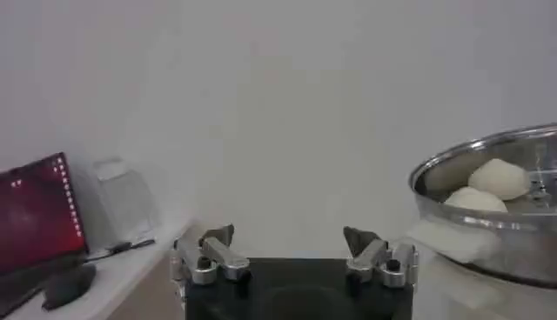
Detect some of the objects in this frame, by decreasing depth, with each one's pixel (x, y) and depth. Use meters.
- red screen monitor: [40, 221], 0.694 m
- clear plastic container: [127, 200], 0.684 m
- black computer mouse: [62, 289], 0.460 m
- white steamed bun: [500, 178], 0.412 m
- white steamed bun: [466, 197], 0.367 m
- metal steamer pot: [526, 254], 0.264 m

